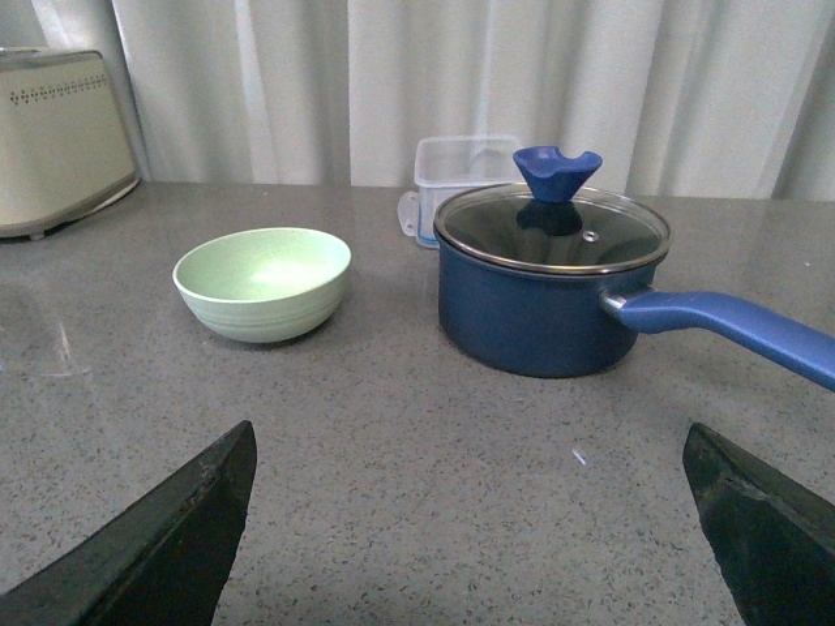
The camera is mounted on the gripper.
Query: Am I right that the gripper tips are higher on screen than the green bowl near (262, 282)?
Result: no
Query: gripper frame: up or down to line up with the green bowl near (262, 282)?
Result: down
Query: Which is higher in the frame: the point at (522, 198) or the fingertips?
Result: the point at (522, 198)
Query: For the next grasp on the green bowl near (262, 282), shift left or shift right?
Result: left
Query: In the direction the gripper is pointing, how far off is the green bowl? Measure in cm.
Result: 33.3 cm
